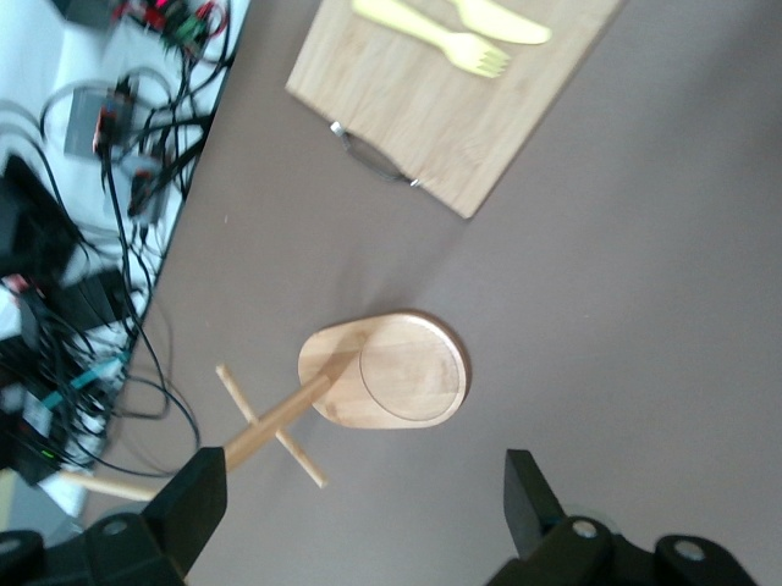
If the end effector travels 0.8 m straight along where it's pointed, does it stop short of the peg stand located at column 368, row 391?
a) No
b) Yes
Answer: a) No
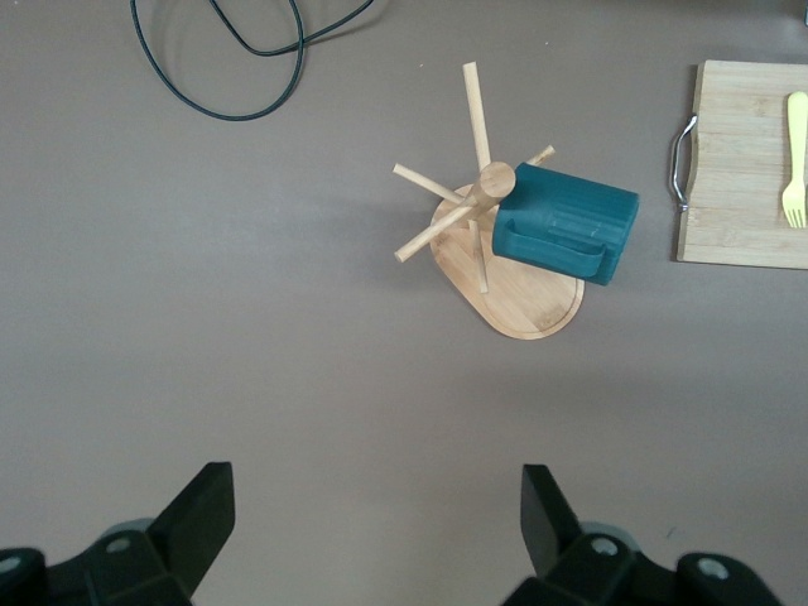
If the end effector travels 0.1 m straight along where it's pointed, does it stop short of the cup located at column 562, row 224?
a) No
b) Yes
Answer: b) Yes
